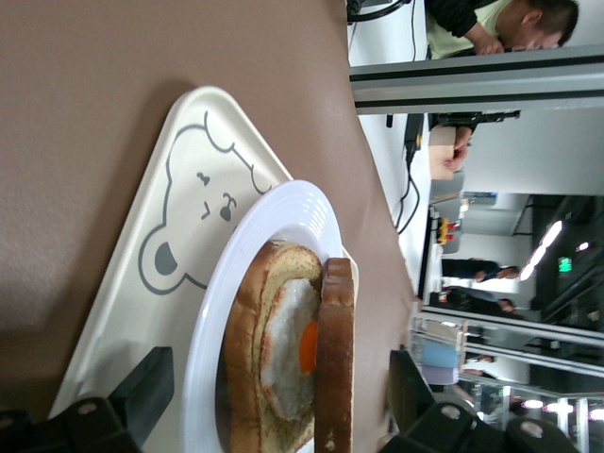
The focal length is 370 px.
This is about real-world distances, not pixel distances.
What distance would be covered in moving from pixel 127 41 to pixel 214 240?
4.35 inches

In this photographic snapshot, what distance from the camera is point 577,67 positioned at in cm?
31.5

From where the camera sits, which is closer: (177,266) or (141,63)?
(141,63)

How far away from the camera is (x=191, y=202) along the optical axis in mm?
199

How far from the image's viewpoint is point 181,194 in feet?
0.627

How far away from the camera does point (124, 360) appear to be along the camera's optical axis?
0.165m

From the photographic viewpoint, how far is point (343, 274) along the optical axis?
0.279 m

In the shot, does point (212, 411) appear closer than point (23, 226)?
No

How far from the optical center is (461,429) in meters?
0.098

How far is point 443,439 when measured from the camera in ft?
0.313

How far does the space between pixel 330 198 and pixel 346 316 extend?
8.67 inches

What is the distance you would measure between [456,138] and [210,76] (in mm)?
1459

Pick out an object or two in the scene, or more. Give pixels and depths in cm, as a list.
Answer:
- egg slice (283, 363): 21.6 cm

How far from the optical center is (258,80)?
0.255 m

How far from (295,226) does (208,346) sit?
111 millimetres

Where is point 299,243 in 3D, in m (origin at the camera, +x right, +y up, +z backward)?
(-0.004, -0.010, -0.267)

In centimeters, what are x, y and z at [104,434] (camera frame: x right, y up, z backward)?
(-5.3, -5.4, -9.5)
